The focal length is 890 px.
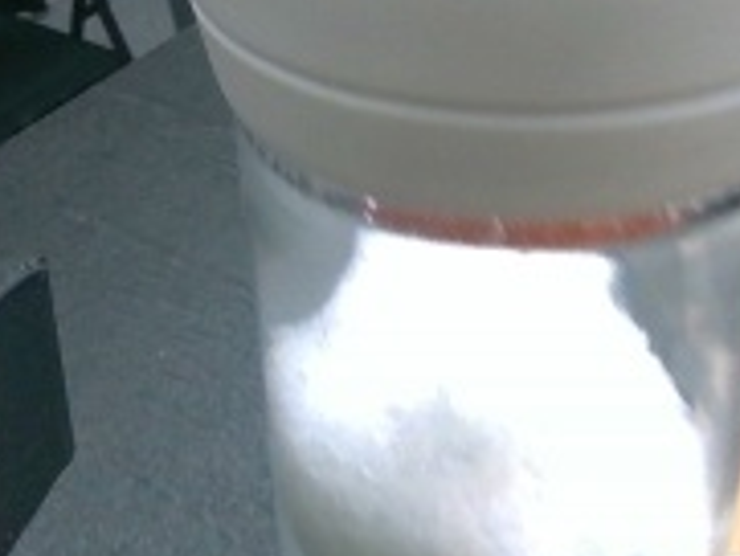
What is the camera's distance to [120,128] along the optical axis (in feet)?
0.897

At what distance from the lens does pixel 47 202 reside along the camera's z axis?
251mm

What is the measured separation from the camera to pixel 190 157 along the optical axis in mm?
260

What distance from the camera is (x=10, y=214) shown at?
0.813 feet

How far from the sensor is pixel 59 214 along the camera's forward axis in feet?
0.806

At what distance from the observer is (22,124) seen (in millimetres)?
1182

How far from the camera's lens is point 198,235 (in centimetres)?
23.3
